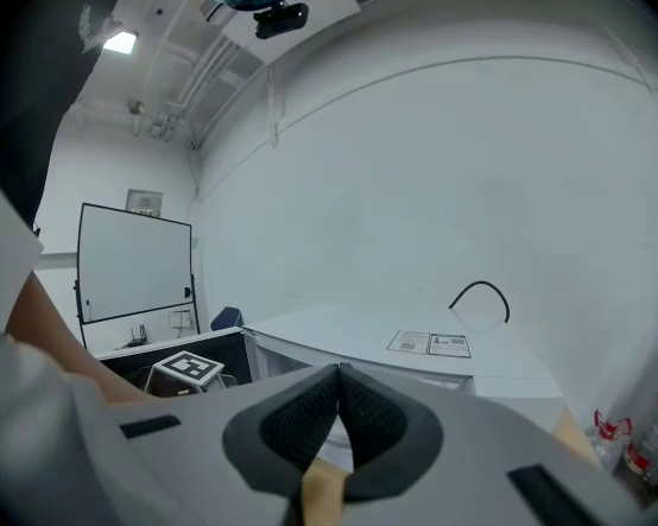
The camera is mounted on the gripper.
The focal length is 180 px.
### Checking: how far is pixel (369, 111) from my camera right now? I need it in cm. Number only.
74.7

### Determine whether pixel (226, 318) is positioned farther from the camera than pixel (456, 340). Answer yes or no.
yes

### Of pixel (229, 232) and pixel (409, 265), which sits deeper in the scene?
pixel (229, 232)

